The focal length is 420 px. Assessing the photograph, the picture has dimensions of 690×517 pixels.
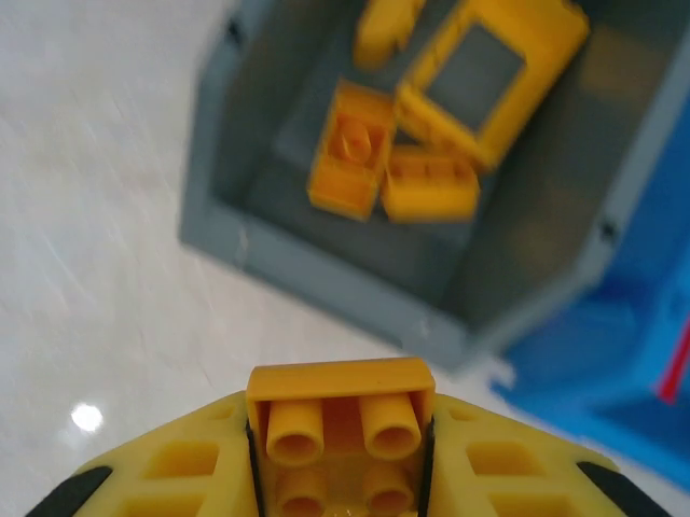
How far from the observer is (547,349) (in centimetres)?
20.0

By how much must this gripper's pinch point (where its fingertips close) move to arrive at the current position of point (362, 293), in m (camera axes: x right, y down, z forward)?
(0.010, -0.020, 0.102)

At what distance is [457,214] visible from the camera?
0.230 metres

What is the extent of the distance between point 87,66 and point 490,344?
26.6cm

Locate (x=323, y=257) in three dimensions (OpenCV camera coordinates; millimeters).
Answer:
(-7, -1, 194)

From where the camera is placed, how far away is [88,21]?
0.801ft

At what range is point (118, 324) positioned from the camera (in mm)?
244

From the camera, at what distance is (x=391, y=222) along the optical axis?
0.253m

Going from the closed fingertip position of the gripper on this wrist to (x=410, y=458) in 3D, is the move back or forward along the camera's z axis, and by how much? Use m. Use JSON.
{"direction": "back", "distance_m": 0.018}

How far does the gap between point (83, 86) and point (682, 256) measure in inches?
11.99

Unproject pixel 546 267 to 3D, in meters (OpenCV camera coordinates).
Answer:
(0.078, 0.003, 0.159)

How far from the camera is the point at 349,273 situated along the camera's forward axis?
0.194 metres

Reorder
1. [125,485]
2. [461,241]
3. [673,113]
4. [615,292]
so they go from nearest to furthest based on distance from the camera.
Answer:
[125,485]
[673,113]
[615,292]
[461,241]

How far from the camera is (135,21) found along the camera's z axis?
9.68 inches

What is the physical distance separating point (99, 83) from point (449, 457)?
272 mm

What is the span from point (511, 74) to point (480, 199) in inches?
3.09

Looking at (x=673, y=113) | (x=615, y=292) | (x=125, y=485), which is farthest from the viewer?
(x=615, y=292)

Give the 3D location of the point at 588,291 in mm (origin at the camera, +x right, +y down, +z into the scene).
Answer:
(113, 14, 190)

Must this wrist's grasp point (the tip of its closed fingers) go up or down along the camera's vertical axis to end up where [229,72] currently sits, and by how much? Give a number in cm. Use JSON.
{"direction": "up", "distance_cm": 9.6}

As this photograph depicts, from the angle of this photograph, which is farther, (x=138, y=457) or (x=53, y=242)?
(x=53, y=242)

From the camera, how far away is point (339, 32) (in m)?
0.247

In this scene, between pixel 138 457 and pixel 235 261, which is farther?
pixel 235 261

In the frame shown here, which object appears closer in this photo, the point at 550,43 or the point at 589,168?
the point at 589,168

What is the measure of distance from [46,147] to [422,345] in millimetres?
237

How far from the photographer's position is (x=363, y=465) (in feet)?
0.244

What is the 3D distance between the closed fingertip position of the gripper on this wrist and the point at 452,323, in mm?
112
